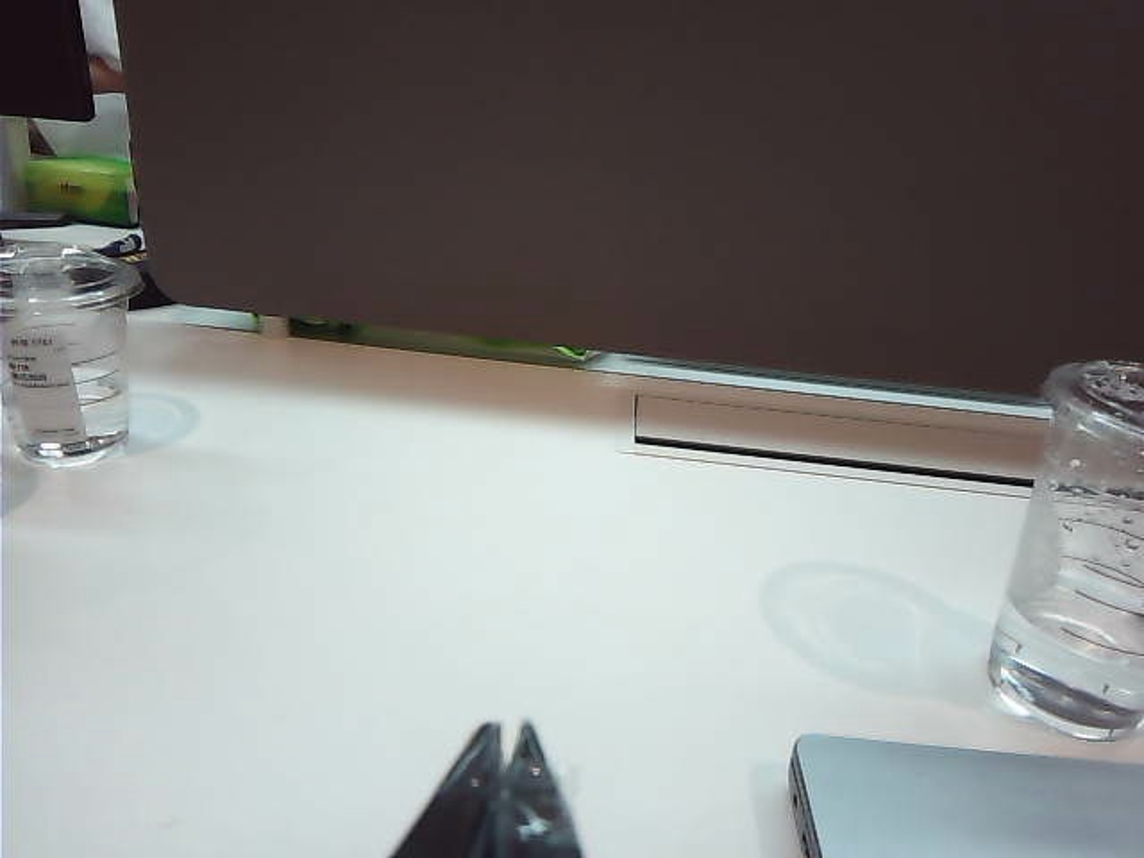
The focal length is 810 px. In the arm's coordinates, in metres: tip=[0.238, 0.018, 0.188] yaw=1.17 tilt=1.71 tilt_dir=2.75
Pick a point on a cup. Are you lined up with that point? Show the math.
Cup: pixel (65, 294)
Going straight down, the gripper lands: below the image
Gap right in the image ≈ -0.270 m
Gap up in the image ≈ 0.356 m
Image right, in the arm's axes = (cos(yaw), sin(yaw)) = (cos(1.17), sin(1.17)) = (0.390, 0.921)
Image up, in the arm's axes = (-sin(yaw), cos(yaw)) = (-0.921, 0.390)
Move = gap right × image right + gap up × image up = -0.270 × (0.390, 0.921) + 0.356 × (-0.921, 0.390) = (-0.433, -0.110) m
New position = tip + move = (0.238, 0.018) + (-0.433, -0.110) = (-0.195, -0.092) m
Length of the move = √((-0.433)² + (-0.110)²) = 0.447 m
Lined up (within 0.02 m)? 0.447 ≥ 0.02, so no
